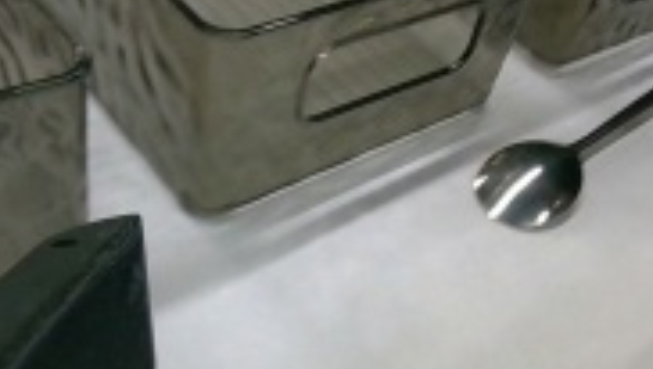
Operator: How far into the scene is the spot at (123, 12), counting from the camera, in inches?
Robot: Approx. 9.7 in
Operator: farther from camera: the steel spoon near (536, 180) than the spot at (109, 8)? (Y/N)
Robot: Y
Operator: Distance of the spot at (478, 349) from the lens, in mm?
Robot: Approx. 246 mm
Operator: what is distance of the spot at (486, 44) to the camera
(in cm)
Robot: Approx. 30.1 cm
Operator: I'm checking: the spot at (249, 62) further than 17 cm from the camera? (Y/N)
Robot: Y
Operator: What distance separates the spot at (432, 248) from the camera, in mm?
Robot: Approx. 274 mm
